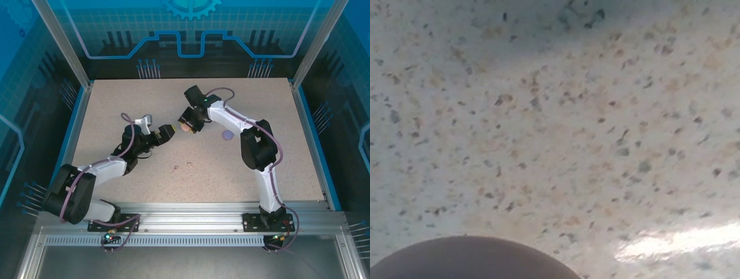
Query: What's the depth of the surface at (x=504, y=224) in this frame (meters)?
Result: around 0.180 m
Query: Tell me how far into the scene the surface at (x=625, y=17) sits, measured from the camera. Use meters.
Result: around 0.136 m
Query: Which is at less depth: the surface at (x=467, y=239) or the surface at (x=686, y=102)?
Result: the surface at (x=467, y=239)
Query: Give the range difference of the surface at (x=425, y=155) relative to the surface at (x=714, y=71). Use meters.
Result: around 0.044 m
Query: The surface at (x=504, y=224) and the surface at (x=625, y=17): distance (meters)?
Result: around 0.083 m
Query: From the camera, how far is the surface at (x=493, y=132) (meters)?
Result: around 0.165 m
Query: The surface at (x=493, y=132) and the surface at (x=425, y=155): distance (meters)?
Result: around 0.031 m
